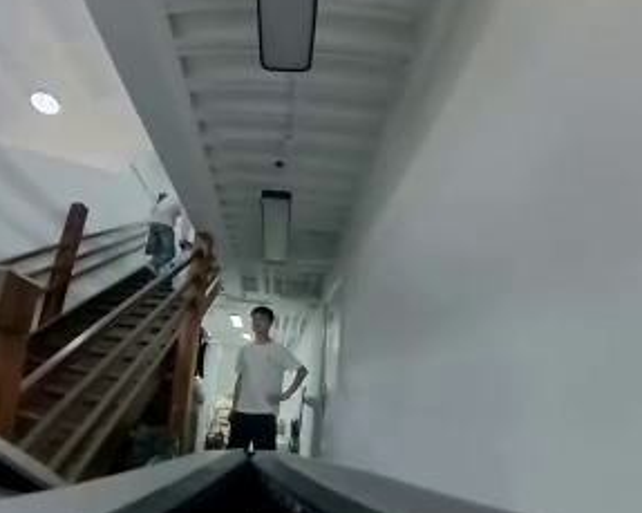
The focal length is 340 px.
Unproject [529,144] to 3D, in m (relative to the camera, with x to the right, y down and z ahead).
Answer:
(0.480, -0.255, 0.730)

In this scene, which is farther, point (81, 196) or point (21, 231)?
point (81, 196)

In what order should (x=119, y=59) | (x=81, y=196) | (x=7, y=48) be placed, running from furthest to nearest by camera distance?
(x=81, y=196), (x=7, y=48), (x=119, y=59)

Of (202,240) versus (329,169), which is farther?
(202,240)

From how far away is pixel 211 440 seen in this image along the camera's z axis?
330.3cm

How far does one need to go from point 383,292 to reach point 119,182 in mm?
3700

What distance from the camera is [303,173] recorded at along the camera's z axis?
249.2cm

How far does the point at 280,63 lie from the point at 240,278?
2980mm

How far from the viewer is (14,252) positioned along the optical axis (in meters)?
2.26

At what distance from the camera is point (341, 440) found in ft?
7.83

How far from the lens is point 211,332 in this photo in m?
3.74

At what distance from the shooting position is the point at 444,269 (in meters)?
1.15

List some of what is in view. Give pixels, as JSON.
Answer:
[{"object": "person", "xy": [262, 377]}]

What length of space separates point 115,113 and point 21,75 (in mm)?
816

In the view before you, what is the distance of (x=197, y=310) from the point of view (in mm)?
2847

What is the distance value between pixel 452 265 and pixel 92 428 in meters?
2.00

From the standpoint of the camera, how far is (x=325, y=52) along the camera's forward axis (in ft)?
5.07

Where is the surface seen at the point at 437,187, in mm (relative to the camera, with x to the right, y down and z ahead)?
(435, -258, 1260)
